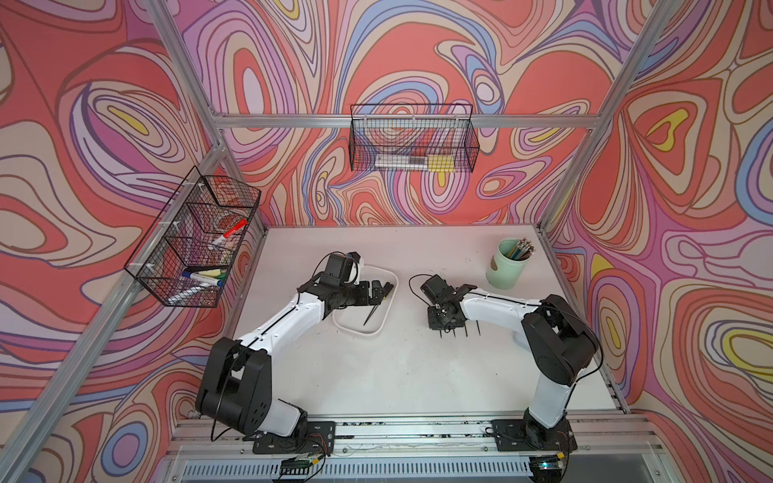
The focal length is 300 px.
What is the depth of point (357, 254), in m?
0.822
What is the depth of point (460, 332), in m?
0.937
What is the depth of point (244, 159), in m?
1.024
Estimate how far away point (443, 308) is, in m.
0.711
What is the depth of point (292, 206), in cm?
119.5
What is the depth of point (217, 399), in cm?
44.1
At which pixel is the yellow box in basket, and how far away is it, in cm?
(435, 159), 92.6 cm
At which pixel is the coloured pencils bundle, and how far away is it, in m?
(522, 249), 0.916 m
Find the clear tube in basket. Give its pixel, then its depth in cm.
(414, 162), 83.4 cm
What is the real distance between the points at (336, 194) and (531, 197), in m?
0.770
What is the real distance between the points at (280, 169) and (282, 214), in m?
0.215
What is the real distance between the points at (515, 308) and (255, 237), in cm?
106.0
